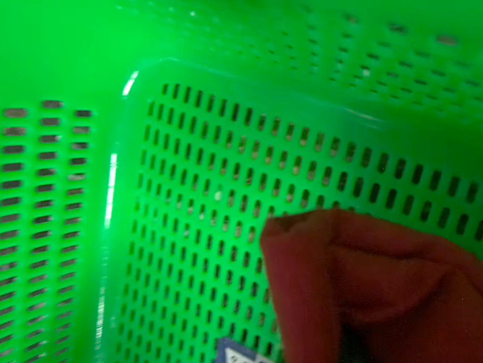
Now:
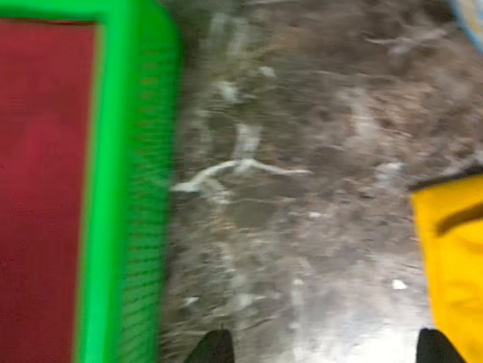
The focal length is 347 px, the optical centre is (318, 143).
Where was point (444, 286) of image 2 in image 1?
out of view
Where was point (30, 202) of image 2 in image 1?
out of view
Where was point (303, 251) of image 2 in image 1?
out of view
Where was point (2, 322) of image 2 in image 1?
out of view
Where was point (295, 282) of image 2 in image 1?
out of view
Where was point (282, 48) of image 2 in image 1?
out of view
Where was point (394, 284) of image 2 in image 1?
out of view
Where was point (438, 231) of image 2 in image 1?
out of view
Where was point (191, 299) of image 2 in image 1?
out of view
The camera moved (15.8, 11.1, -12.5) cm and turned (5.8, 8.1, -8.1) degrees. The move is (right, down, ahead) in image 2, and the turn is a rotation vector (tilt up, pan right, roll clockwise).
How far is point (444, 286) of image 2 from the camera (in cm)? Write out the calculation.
Same point in image 1: out of view, so can't triangulate
Depth ≈ 20.7 cm
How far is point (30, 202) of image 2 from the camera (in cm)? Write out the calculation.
Same point in image 1: out of view, so can't triangulate
Depth ≈ 25.5 cm
